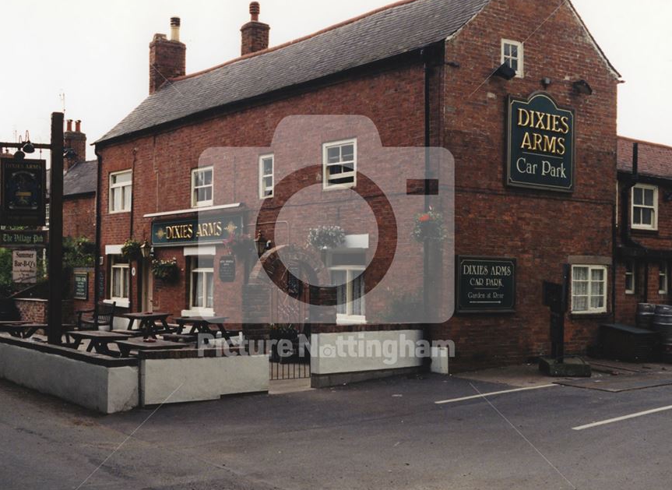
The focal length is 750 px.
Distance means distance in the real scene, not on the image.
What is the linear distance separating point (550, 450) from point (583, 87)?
1084 centimetres

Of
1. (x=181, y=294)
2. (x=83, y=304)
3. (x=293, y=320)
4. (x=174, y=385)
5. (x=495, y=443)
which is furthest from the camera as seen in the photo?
(x=83, y=304)

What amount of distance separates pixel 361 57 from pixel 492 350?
7.07 m

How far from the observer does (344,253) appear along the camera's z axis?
16912 millimetres

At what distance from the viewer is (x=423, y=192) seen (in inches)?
581

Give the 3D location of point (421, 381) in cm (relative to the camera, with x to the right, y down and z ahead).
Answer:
(158, 251, 1381)

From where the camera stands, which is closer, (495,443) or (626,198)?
(495,443)

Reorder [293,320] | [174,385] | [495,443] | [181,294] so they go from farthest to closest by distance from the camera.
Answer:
[181,294] → [293,320] → [174,385] → [495,443]

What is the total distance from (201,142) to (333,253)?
252 inches

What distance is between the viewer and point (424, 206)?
1475cm

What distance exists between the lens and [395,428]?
10.00 metres

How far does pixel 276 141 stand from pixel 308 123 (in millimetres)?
1279

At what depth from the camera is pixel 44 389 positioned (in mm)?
12346

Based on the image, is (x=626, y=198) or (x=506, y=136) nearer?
(x=506, y=136)

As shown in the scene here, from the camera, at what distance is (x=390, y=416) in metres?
10.8

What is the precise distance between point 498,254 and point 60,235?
8654 millimetres

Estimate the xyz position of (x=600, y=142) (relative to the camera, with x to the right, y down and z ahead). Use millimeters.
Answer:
(6224, -2418, 17628)

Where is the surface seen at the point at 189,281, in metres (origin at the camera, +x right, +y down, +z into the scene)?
(-4.24, 1.06, 21.56)

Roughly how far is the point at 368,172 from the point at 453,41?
3.20 metres

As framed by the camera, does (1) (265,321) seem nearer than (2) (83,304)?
Yes

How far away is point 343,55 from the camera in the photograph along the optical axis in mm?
17924

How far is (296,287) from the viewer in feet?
57.5

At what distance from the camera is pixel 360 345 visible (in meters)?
13.8
